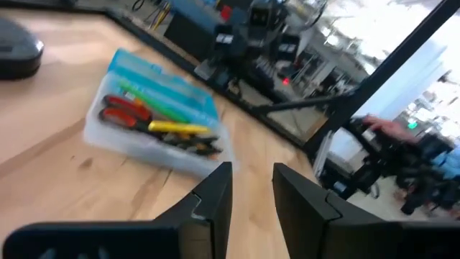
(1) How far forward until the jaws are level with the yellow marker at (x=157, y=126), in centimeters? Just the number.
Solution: 24.1
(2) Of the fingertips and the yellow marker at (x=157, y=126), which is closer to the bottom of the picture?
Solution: the fingertips
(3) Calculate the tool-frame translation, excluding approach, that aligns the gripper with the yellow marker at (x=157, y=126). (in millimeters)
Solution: 126 to the left and 58 down
